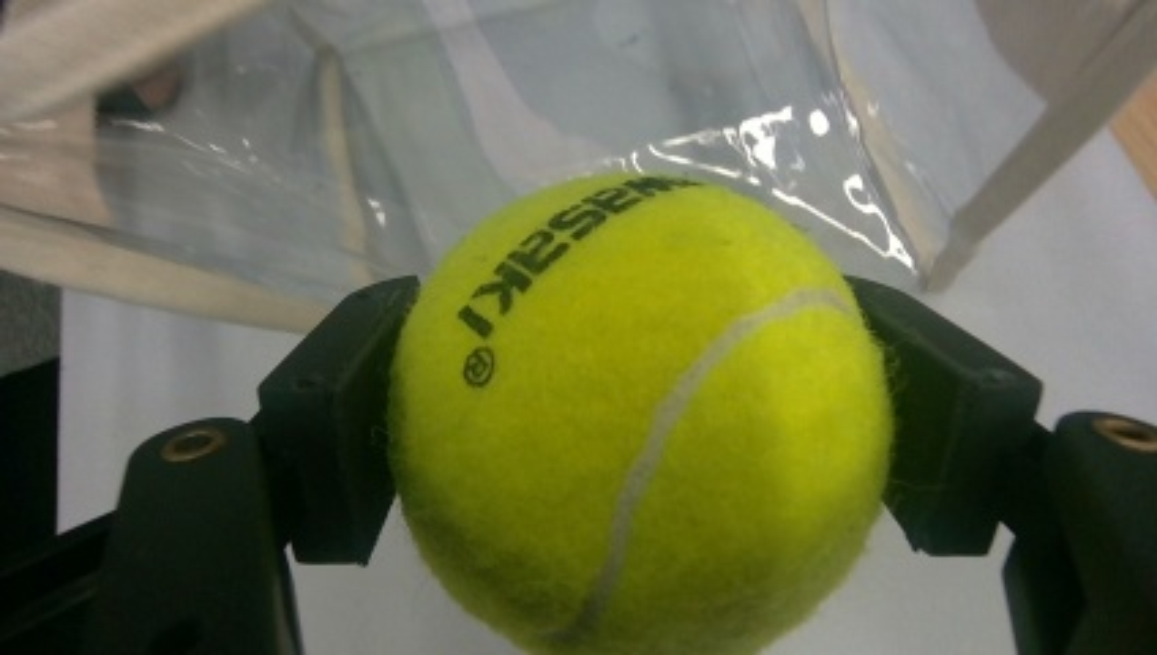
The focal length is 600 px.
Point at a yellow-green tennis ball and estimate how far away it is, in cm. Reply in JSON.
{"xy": [639, 416], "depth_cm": 6.2}
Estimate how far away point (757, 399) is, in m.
0.06
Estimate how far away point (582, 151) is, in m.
0.29
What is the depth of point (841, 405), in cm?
6.7
